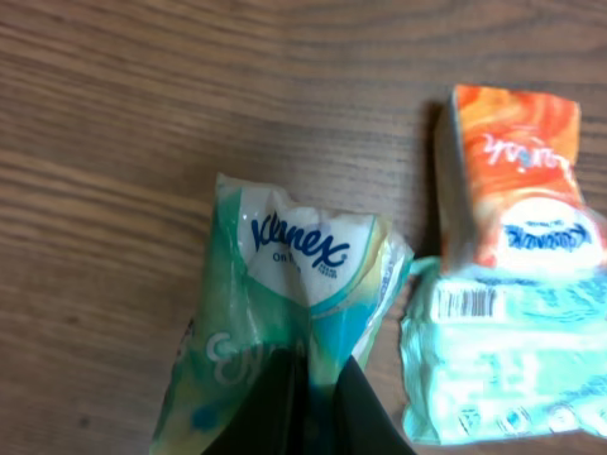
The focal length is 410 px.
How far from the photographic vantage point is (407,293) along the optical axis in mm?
180

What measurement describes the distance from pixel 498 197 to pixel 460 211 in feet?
0.049

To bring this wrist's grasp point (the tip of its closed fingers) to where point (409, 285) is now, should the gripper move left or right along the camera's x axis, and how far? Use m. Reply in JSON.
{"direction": "right", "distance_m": 0.045}

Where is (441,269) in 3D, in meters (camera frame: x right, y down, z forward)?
(0.056, 0.017, 0.164)

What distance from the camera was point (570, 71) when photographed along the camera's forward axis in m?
0.185

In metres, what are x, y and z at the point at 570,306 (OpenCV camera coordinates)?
(0.105, 0.031, 0.158)

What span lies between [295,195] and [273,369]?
0.107 meters

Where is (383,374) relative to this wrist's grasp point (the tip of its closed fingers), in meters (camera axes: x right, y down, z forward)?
(0.034, 0.031, 0.086)

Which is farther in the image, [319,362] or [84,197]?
[84,197]

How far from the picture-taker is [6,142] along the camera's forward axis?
0.574 feet

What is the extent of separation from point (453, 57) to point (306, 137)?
2.98 inches

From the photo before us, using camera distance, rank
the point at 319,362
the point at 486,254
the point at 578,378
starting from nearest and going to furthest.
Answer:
the point at 319,362, the point at 486,254, the point at 578,378

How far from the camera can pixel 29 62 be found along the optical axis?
0.576ft

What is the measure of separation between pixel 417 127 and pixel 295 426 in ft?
0.474

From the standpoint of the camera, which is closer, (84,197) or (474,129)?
(474,129)

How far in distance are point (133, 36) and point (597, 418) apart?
248 millimetres

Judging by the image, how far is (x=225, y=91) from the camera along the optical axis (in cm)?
17.9

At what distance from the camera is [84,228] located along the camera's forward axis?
0.578 feet

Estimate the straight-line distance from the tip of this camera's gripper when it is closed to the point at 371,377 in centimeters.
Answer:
9.6

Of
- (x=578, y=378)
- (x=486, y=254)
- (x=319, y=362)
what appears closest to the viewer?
(x=319, y=362)

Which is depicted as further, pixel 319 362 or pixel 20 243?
pixel 20 243

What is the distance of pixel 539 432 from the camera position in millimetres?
163

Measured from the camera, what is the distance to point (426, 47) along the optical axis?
0.182 m

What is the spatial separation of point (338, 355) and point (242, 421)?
2.4cm

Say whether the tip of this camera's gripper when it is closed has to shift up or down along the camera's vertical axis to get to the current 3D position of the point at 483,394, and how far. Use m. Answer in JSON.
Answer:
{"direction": "down", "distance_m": 0.034}

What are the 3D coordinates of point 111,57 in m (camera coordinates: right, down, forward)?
(-0.082, -0.073, 0.177)

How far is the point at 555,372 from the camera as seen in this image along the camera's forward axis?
16.1 cm
